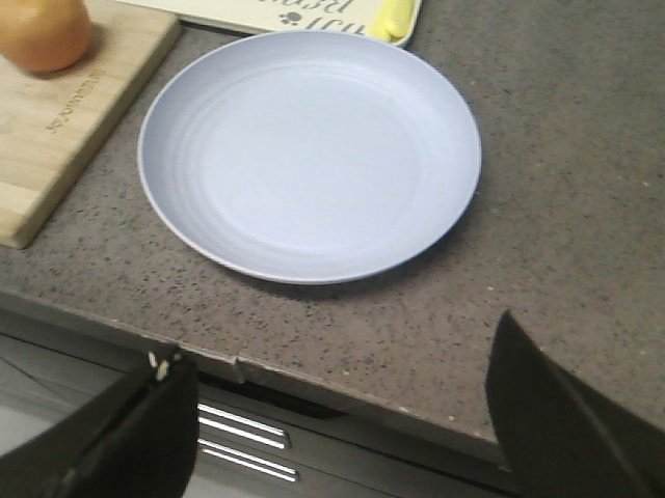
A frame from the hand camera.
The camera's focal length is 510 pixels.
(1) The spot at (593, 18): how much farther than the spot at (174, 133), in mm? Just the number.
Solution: 108
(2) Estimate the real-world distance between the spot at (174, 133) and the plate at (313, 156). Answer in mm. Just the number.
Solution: 100
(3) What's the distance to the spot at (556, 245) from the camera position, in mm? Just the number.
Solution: 335
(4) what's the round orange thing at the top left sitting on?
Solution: a wooden board
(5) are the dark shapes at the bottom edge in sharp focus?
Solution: No, they look blurry compared with the countertop.
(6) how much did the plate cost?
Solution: Can't tell the price from a photo.
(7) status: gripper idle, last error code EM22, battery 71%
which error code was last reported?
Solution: The last error code was EM22.
